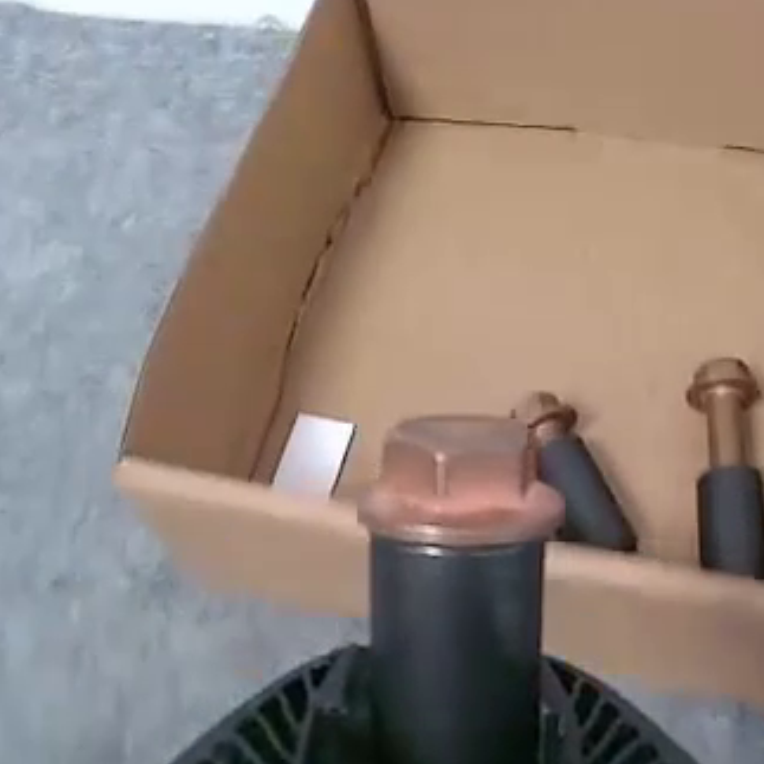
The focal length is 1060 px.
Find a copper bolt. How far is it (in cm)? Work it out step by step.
Position in the image: (722, 391)
Endpoints: (722, 358), (722, 464)
Size in pixels = 464 - 358 = 106 px
True size ~ 3.0 cm
Distance from the camera = focal length * true size / size in pixels = 1060 * 3.0 / 106 = 30.0 cm
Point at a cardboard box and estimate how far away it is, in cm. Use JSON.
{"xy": [571, 171], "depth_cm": 35.2}
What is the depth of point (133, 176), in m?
0.370
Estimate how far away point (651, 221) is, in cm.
34.0
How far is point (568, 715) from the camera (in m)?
0.119
